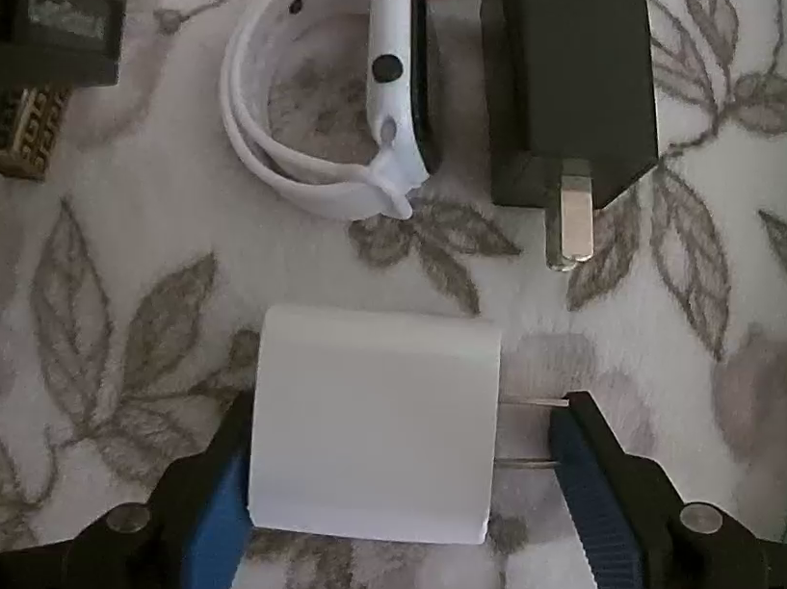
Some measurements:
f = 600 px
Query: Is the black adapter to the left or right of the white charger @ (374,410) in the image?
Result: Right.
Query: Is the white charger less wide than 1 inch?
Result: No.
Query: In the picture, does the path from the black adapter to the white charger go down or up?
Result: Down.
